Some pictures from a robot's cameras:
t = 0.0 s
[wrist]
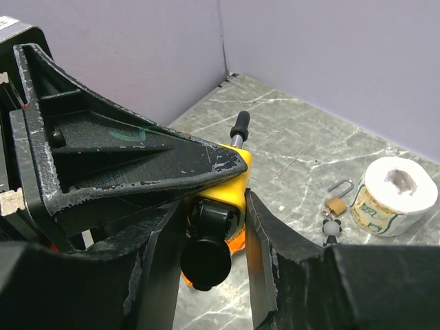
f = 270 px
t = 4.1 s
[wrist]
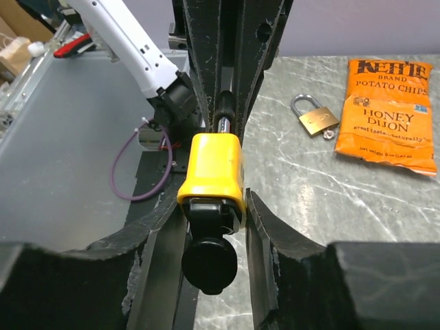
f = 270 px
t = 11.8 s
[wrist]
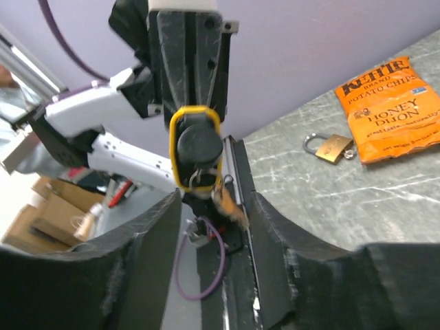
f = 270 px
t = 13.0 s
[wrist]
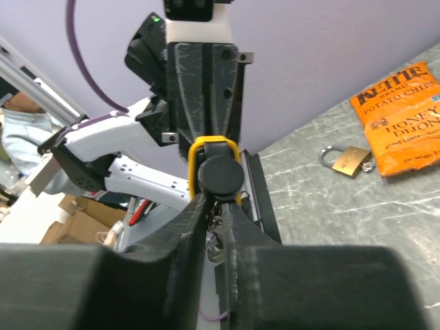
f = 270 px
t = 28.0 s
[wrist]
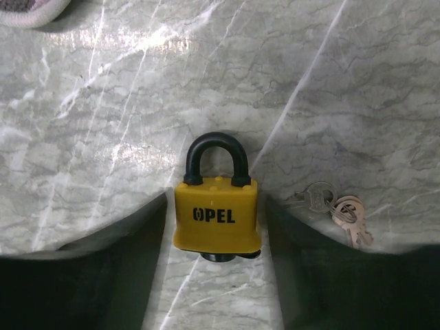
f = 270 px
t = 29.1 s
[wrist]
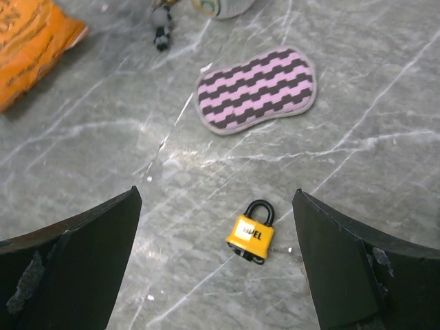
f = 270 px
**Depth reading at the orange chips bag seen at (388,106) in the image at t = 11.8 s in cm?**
55.0cm

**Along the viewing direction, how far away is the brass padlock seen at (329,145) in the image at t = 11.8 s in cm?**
58.5cm

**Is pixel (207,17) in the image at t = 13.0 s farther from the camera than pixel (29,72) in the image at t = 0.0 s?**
Yes

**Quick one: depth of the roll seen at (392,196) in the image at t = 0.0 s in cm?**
39.2cm

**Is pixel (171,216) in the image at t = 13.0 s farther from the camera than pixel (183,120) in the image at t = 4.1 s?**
Yes

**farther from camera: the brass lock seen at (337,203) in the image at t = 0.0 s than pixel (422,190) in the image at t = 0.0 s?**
Yes

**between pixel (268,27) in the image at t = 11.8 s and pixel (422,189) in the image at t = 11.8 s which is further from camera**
Pixel (268,27) in the image at t = 11.8 s

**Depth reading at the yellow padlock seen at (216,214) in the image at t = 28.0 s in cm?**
13.9cm

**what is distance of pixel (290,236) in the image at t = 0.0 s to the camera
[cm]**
8.3cm

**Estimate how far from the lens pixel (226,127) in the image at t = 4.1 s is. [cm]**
14.7cm

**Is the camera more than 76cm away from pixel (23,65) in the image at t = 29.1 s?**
No

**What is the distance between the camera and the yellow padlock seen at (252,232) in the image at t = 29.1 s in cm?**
30.3cm

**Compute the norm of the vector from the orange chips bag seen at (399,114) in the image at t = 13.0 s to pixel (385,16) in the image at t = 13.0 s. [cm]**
26.6cm

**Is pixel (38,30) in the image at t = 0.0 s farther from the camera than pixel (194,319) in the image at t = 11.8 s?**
No

